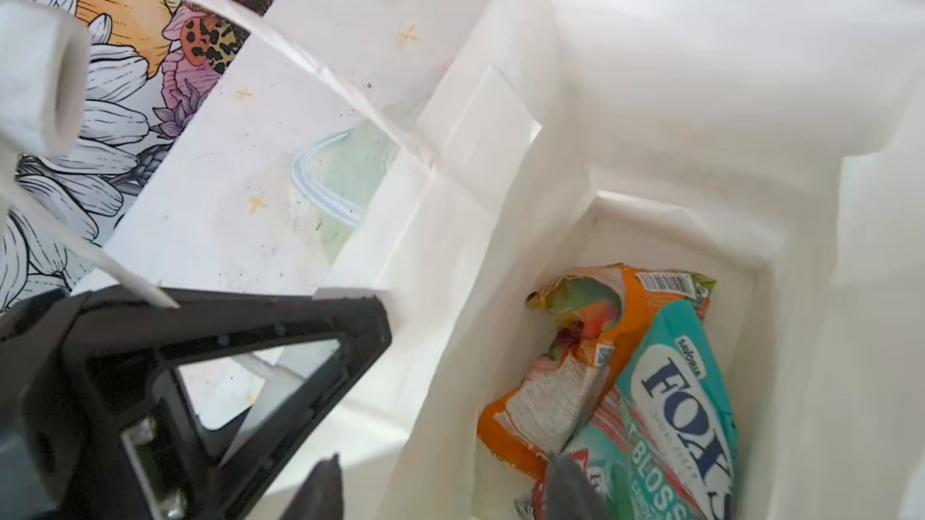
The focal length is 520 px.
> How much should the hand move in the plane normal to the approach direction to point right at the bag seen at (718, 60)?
9.4 centimeters right; 4.6 centimeters up
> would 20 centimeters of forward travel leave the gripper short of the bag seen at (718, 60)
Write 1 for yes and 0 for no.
0
